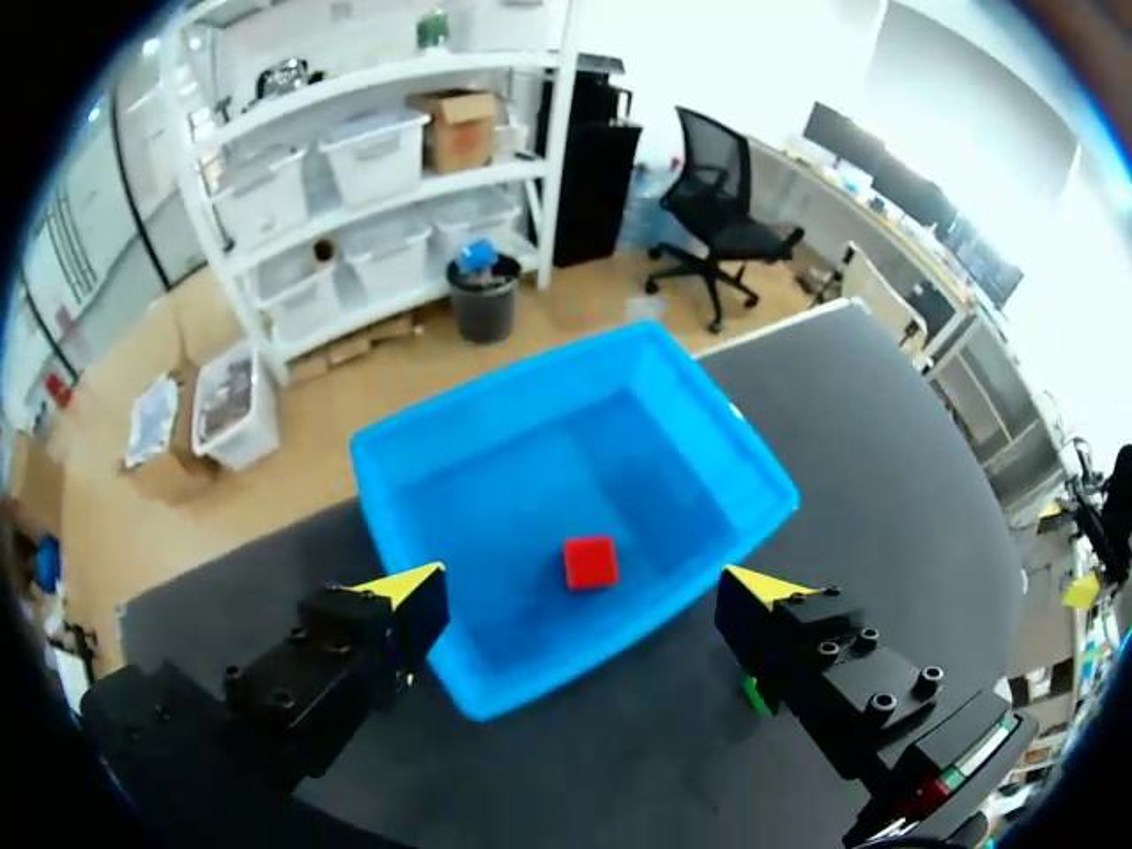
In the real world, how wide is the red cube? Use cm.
3.3
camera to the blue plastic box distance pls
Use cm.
22.4
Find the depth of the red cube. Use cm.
21.3
